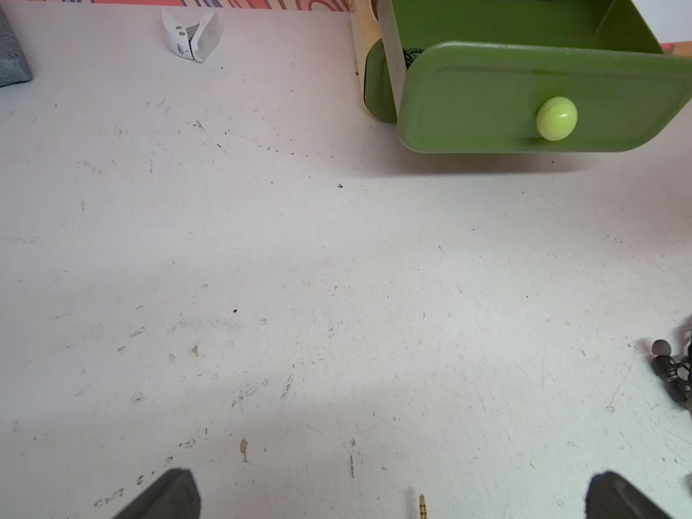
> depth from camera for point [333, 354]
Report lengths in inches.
It's 9.4in away.
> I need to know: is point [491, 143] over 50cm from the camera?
nope
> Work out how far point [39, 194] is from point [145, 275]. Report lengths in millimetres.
I get 105mm.
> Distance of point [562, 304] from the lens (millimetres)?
Looks like 262mm.
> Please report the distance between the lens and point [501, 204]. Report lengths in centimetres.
31.9cm from the camera.
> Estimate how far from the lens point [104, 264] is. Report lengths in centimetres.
I'd estimate 27.2cm.
